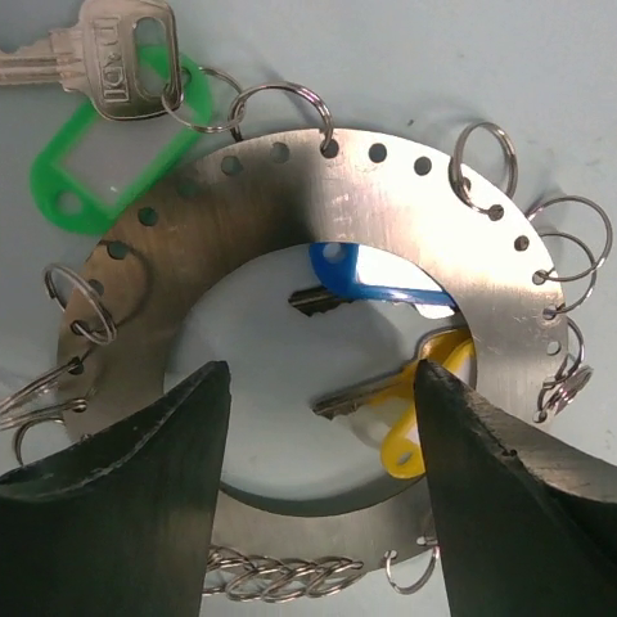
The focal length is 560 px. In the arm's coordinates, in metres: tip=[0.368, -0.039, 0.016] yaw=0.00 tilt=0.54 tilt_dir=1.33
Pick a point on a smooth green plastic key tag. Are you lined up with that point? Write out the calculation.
Smooth green plastic key tag: pixel (102, 161)
Going straight down, the gripper lands at: (317, 358)
Offset right in the image ≈ -0.051 m
Offset up in the image ≈ 0.056 m
Image right, in the arm's axes = (cos(yaw), sin(yaw)) = (cos(0.00), sin(0.00)) = (1.000, 0.000)
Image up, in the arm's axes = (-sin(yaw), cos(yaw)) = (0.000, 1.000)
Move = offset right × image right + offset up × image up = -0.051 × (1.000, 0.000) + 0.056 × (0.000, 1.000) = (-0.051, 0.056) m
Target = tip + move = (0.368, -0.039) + (-0.051, 0.056) = (0.317, 0.017) m
Length of the move = √((-0.051)² + 0.056²) = 0.076 m
Lined up (within 0.02 m)? 0.076 ≥ 0.02, so no
